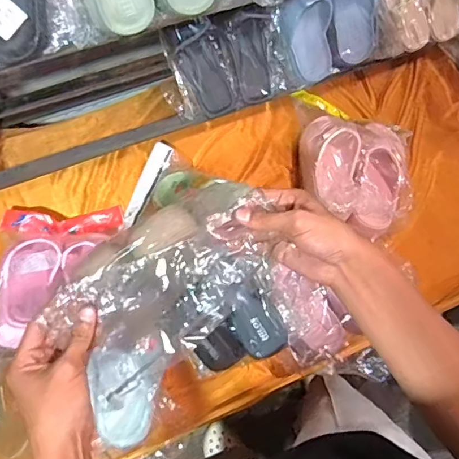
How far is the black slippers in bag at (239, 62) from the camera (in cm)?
82.3
